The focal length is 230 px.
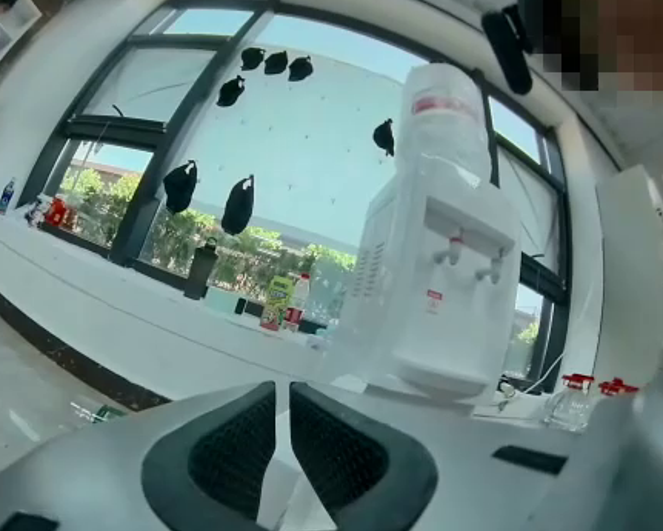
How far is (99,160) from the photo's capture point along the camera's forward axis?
0.815 metres

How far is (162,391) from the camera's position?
49.1cm

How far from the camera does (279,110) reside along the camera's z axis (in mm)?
1086

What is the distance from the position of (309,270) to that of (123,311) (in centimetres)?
72.4

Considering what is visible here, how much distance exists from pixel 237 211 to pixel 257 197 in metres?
0.122

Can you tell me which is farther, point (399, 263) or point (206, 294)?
point (206, 294)

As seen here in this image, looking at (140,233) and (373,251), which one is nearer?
(373,251)

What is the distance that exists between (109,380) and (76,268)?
0.382 meters

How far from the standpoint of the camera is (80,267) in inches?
18.35

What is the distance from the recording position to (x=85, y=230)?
0.758 m

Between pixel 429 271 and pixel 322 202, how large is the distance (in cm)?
72.9

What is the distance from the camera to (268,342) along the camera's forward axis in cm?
59.1

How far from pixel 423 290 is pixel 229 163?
100.0 centimetres

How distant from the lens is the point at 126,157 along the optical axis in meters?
0.856

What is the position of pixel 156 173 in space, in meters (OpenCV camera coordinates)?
(-0.760, -0.429, 0.808)

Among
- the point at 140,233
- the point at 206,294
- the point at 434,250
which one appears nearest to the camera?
the point at 434,250

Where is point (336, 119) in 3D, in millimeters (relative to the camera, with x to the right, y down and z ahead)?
(52, -786, 1156)

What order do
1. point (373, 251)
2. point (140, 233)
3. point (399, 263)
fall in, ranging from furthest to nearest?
point (140, 233), point (373, 251), point (399, 263)

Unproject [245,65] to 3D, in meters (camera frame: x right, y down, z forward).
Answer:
(-0.439, -1.188, 1.054)

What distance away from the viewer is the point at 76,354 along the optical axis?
42.0 cm

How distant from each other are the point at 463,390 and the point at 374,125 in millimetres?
1291

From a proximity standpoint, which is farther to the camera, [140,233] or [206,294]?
[140,233]

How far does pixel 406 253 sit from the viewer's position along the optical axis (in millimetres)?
402
